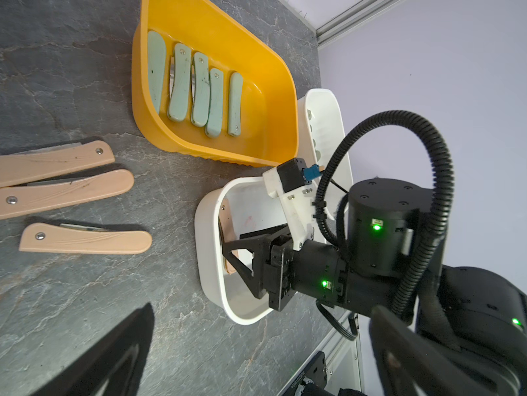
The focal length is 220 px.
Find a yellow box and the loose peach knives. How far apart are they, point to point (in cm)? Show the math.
Yellow box: pixel (270, 103), depth ≈ 39.2 cm
Loose peach knives: pixel (72, 238), depth ≈ 19.5 cm
Offset in the image plane ≈ 26.6 cm
Depth offset = 39.2 - 19.5 = 19.7 cm
Total distance = √(offset in the image plane² + depth offset²) = √(26.6² + 19.7²) = 33.1 cm
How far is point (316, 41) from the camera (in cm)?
60.4
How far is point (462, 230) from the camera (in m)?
0.493
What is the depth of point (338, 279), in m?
0.192
